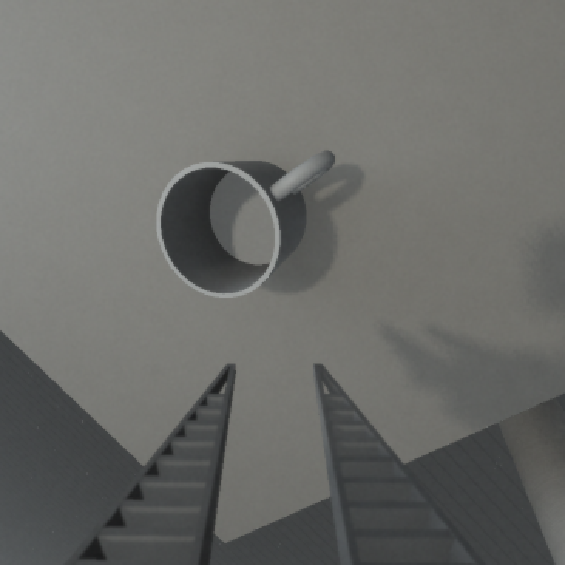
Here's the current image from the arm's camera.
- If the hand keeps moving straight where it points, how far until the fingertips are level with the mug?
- Approx. 17.5 cm.
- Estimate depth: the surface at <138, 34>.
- About 25.8 cm.
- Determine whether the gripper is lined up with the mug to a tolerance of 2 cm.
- No
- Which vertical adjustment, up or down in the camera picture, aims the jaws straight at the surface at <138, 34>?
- Move the hand up.
